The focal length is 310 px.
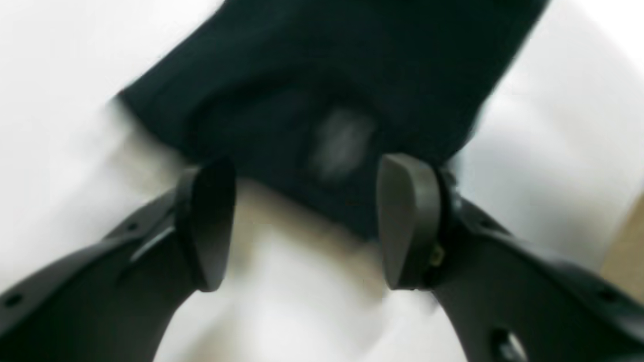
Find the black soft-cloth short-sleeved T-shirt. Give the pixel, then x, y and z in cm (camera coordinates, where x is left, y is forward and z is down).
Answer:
[343,70], at (-1.3, 19.5, -6.7)

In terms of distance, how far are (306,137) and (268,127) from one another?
0.077 ft

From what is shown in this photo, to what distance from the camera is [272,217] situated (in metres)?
0.195

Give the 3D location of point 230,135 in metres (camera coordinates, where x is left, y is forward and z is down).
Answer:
(0.054, 0.187, -0.027)

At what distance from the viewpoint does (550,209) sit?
8.65 inches

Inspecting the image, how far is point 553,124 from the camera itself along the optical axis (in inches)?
9.17

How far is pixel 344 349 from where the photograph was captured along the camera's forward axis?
18.5 centimetres

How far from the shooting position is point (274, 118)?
189mm

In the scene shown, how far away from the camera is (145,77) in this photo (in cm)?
21.0

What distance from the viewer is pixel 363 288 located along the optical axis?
193 mm

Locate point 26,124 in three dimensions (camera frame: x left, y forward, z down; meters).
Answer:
(0.197, 0.204, -0.037)

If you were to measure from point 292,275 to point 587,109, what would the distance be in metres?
0.245

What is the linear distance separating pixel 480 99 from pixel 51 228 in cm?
29.5

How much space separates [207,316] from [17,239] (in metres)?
0.129

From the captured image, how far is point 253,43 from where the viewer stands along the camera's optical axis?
0.642 ft
